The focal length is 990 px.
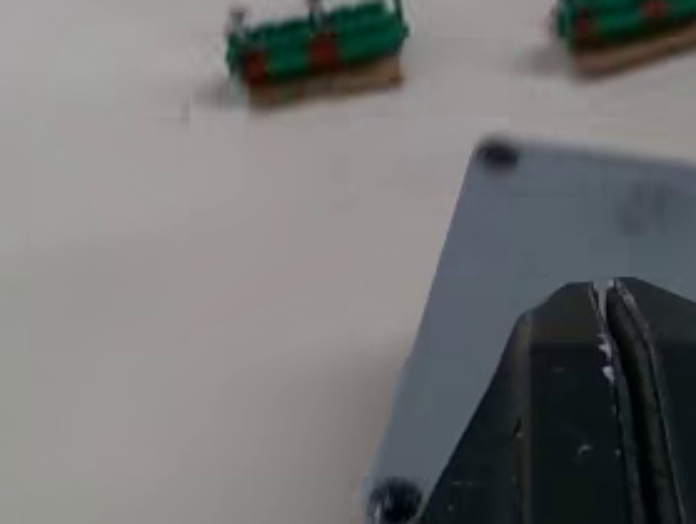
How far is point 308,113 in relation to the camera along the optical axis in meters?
0.258

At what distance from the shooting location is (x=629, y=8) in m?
0.249

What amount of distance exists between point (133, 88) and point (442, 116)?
8.5 cm

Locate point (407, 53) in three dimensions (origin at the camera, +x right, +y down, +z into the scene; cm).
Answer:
(1.7, -5.7, 26.7)

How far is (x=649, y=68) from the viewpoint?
0.818 ft

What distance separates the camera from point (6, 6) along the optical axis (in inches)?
12.01

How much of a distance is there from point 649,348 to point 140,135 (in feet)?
0.689

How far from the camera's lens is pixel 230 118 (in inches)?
10.30

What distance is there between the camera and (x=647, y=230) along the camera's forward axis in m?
0.157

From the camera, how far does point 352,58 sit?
0.857 ft

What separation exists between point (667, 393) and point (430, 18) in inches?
8.73

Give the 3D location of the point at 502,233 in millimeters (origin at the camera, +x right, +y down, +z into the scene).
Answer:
(26, -5, 162)

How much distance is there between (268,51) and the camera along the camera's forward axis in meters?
0.254

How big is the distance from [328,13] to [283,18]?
30 mm

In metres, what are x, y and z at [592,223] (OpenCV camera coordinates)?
(0.041, -0.007, 0.160)

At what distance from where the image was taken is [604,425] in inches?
2.61
